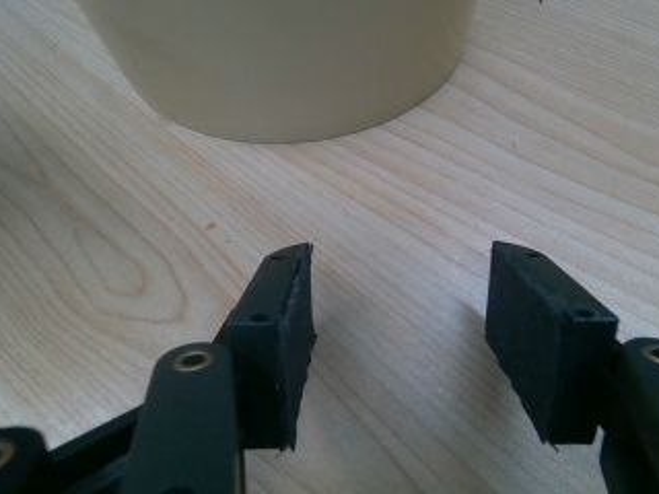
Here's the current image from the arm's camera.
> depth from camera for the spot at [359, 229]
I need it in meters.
0.125 meters
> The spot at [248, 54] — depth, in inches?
4.6 inches
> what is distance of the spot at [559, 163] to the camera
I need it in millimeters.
133 millimeters
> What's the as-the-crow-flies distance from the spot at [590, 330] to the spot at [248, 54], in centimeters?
10.1 centimeters
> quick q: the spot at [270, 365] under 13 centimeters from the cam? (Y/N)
Y
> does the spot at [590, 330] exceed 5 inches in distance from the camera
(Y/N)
N
